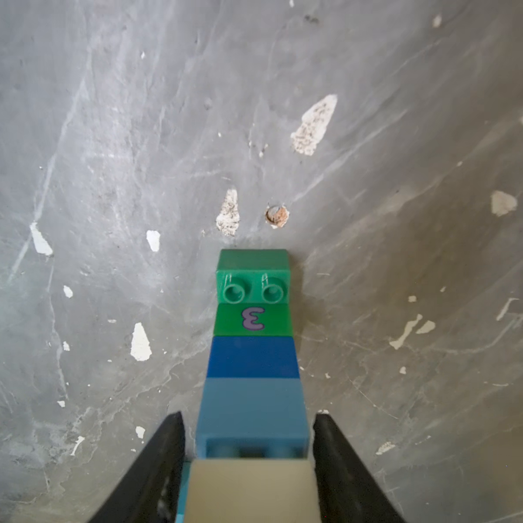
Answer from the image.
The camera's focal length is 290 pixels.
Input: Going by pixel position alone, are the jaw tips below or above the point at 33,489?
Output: above
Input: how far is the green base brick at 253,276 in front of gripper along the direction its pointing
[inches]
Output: approximately 1.7 inches
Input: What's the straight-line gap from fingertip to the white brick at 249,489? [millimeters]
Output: approximately 28 millimeters
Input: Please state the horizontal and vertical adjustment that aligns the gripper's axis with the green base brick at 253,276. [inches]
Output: right: 0.1 inches and up: 1.2 inches
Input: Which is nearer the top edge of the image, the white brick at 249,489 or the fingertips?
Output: the fingertips
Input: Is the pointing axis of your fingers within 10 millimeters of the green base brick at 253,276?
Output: no
